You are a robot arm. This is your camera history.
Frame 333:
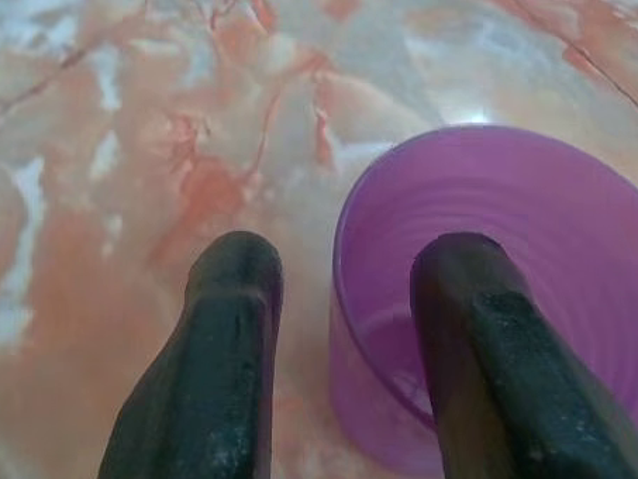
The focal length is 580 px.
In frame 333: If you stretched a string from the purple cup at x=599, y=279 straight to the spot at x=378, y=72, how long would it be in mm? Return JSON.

{"answer_mm": 148}

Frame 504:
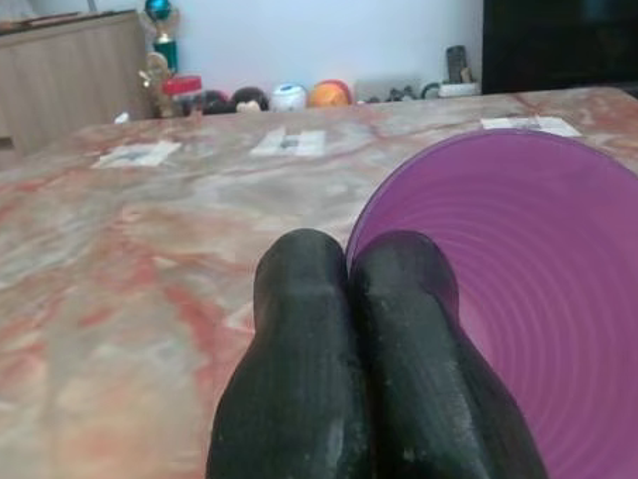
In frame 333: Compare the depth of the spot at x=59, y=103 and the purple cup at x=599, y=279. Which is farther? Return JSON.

{"answer": "spot at x=59, y=103"}

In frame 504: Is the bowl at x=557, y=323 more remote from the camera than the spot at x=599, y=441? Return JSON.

{"answer": true}

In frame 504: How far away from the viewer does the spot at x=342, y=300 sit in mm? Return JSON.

{"answer_mm": 83}

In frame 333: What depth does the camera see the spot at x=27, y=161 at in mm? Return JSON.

{"answer_mm": 206}

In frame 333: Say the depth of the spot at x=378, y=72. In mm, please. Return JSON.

{"answer_mm": 249}

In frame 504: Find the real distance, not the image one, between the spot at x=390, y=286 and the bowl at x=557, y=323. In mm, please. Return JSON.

{"answer_mm": 72}

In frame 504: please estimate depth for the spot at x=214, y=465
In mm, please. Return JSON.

{"answer_mm": 65}

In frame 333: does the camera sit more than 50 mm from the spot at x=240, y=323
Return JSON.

{"answer": true}

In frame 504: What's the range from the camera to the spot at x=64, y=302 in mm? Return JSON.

{"answer_mm": 412}

